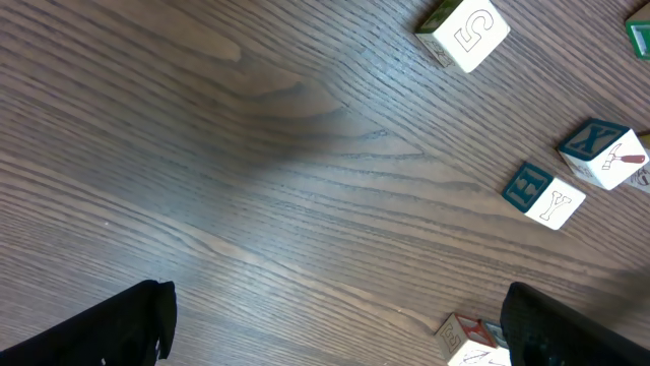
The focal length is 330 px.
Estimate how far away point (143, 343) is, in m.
0.084
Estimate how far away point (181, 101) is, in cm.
19.4
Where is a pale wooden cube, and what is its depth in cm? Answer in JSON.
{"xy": [603, 154], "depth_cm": 20.3}
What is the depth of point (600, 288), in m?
0.294
